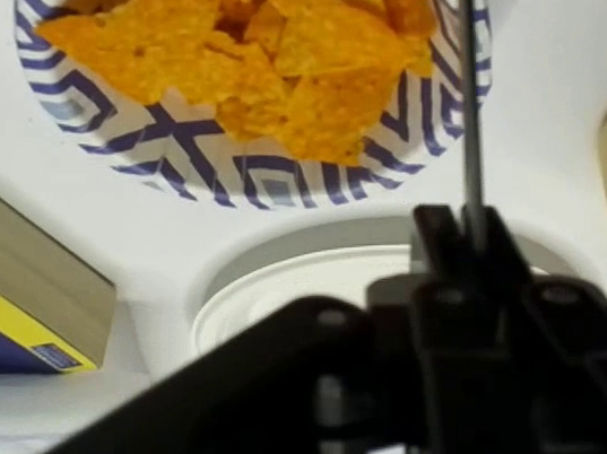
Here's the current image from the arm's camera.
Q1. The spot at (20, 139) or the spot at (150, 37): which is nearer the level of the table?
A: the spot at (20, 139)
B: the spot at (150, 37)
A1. A

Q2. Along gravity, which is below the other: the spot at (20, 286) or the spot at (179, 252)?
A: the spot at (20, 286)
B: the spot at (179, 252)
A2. B

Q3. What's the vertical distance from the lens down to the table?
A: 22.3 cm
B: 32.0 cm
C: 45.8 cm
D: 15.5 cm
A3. A

